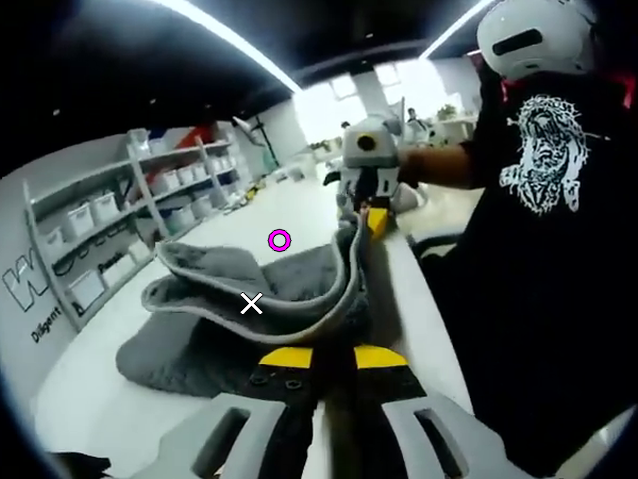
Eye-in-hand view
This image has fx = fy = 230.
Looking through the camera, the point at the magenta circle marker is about 0.4 m away.
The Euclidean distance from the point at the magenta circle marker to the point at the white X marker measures 0.3 m.
